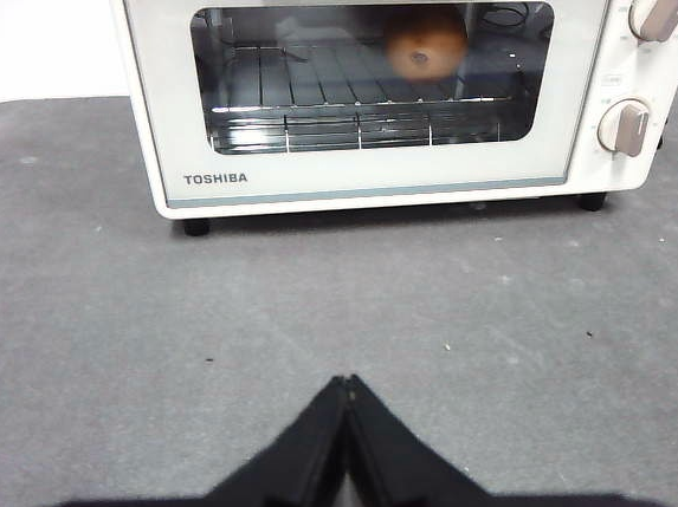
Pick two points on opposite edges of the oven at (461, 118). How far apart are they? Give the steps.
Physical size ≈ 35.6 cm
Endpoints: (135, 118), (666, 118)
Size in pixels = 666 - 135 = 531 px
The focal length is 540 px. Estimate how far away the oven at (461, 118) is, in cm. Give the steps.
Depth = focal length × physical size / size in pixels = 540 × 35.6 / 531 = 36.2 cm
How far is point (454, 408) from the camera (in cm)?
26.9
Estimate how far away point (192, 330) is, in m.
0.319
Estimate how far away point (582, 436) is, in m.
0.255
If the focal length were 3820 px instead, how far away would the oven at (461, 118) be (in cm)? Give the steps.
Depth = focal length × physical size / size in pixels = 3820 × 35.6 / 531 = 256.1 cm
